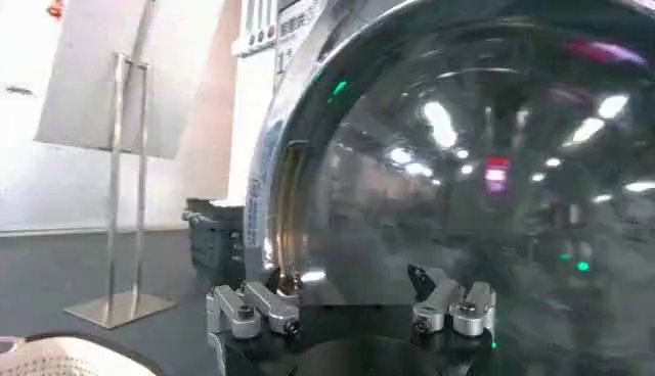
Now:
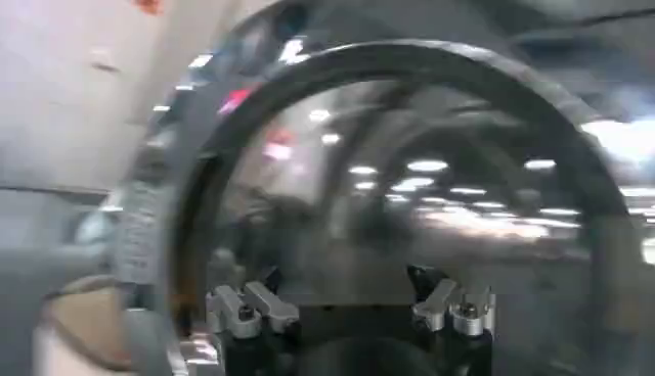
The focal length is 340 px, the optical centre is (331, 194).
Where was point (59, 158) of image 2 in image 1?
out of view
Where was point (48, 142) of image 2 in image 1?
out of view
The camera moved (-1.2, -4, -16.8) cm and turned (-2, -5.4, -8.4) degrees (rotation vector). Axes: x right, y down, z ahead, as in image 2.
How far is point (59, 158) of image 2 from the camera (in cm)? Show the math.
Match in image 1: out of view, so can't triangulate
Depth ~ 281.5 cm
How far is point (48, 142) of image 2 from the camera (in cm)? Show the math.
Match in image 1: out of view, so can't triangulate
Depth ~ 274.3 cm
